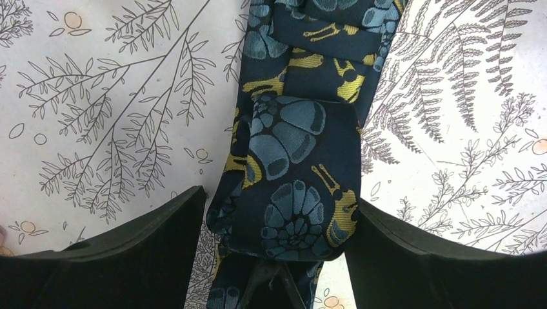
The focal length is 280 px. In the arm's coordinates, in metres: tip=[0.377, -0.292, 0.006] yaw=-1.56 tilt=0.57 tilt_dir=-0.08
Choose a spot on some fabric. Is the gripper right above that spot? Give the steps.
Fabric: pixel (282, 212)
Going straight down, the gripper lands at: (270, 192)
Error right in the image ≈ 0.002 m
Error up in the image ≈ 0.009 m, ignoring height (the point only appears below the landing spot because of the viewpoint)
Image right, in the arm's axes = (cos(yaw), sin(yaw)) = (cos(-1.56), sin(-1.56)) = (0.011, -1.000)
Image up, in the arm's axes = (-sin(yaw), cos(yaw)) = (1.000, 0.011)
Move = error right × image right + error up × image up = 0.002 × (0.011, -1.000) + 0.009 × (1.000, 0.011) = (0.009, -0.002) m
Target = tip + move = (0.377, -0.292) + (0.009, -0.002) = (0.386, -0.294) m
Length of the move = √(0.009² + (-0.002)²) = 0.009 m
Lined up (within 0.02 m)? 0.009 < 0.02, so yes
